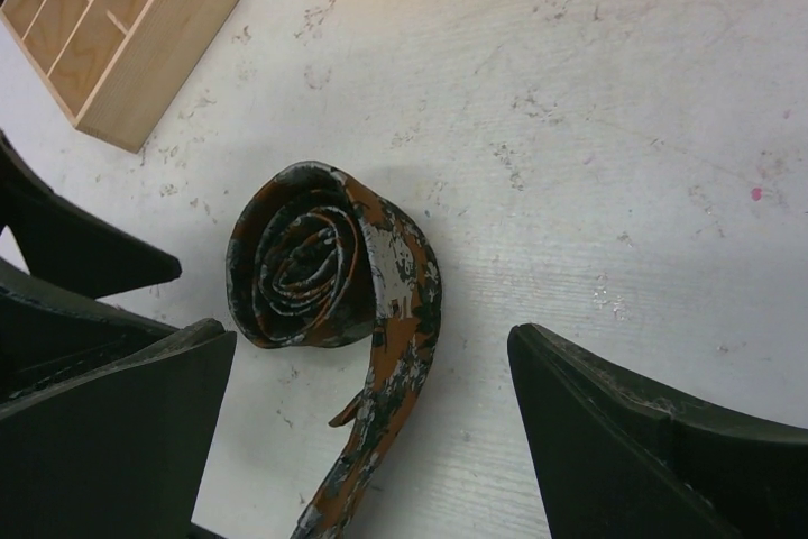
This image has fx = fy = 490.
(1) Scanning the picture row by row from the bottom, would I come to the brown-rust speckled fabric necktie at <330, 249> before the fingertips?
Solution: No.
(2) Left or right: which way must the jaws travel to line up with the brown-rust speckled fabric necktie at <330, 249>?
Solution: Left.
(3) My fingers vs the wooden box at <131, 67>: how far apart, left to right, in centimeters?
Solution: Left by 18.4 centimetres.
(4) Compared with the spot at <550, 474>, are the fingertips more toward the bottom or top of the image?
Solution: Top.
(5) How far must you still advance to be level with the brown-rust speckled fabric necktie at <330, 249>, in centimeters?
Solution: 9.4 centimetres.
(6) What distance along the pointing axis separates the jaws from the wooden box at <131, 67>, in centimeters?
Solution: 27.2 centimetres.
